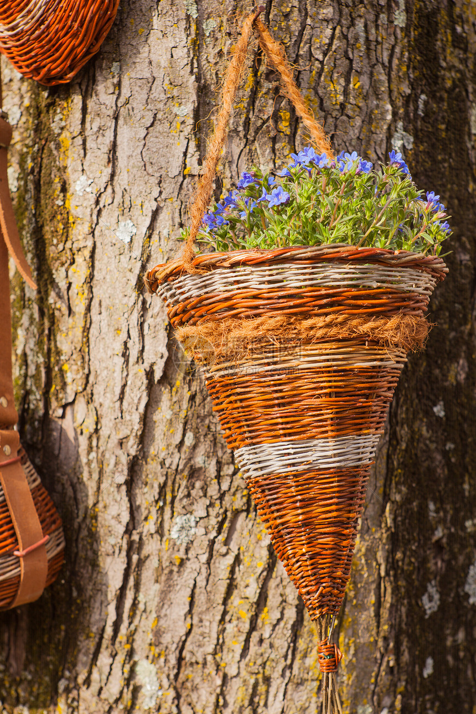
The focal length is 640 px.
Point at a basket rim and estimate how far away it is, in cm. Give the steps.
Location: (295, 256)
Edges: (148, 271), (441, 258)
Size in pixels = sqrt((441 - 148)^2 + (271 - 258)^2) = 293 px
True size: about 28.8 cm
Distance = focal length * true size / size in pixels = 640 * 28.8 / 293 = 62.9 cm
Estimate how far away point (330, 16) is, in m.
0.890
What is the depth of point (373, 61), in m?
0.914
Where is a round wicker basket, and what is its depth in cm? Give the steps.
Location: (302, 383)
Edges: (293, 248), (319, 617)
Size in pixels = sqrt((319 - 293)^2 + (617 - 248)^2) = 370 px
True size: about 38.0 cm
Distance = focal length * true size / size in pixels = 640 * 38.0 / 370 = 65.7 cm
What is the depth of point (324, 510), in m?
0.666
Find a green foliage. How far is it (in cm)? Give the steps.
Location: (328, 207)
Edges: (182, 233), (444, 207)
Size in pixels = sqrt((444 - 182)^2 + (233 - 207)^2) = 263 px
True size: about 28.1 cm
Distance = focal length * true size / size in pixels = 640 * 28.1 / 263 = 68.4 cm
